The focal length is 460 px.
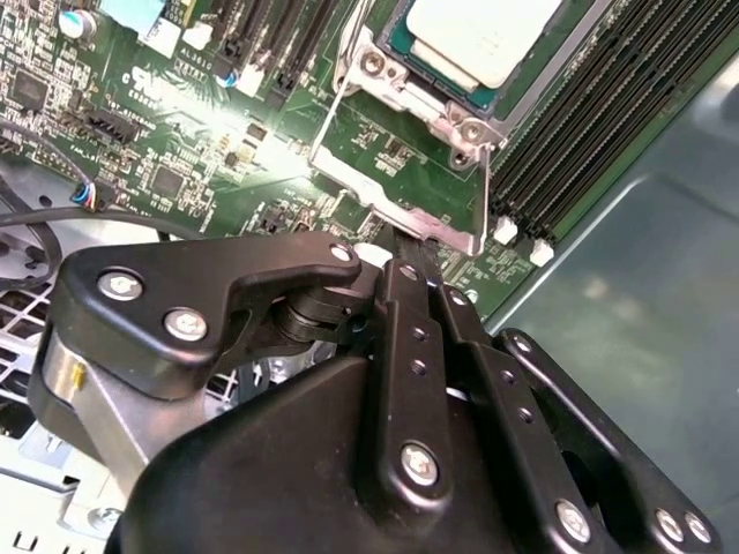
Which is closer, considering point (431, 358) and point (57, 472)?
point (431, 358)

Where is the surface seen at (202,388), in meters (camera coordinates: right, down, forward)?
(-0.027, 0.019, 0.075)

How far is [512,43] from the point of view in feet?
0.53

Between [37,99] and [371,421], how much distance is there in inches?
7.50

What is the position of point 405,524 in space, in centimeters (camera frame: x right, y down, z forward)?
(0.5, 3.2, 5.8)

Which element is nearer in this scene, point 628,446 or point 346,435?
point 346,435

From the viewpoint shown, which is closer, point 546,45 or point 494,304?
point 546,45

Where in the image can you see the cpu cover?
[388,194]

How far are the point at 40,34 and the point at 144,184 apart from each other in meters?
0.06

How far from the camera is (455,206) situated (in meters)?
0.20

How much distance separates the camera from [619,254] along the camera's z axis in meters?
0.18

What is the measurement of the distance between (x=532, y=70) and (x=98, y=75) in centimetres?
16.5

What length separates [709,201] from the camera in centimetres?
15.4

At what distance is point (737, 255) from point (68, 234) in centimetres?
27.1

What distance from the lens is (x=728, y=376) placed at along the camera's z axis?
12.3 centimetres

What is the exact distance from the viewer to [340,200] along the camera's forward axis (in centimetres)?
20.0

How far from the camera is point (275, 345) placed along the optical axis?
107mm

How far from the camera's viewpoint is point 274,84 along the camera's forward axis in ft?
0.52
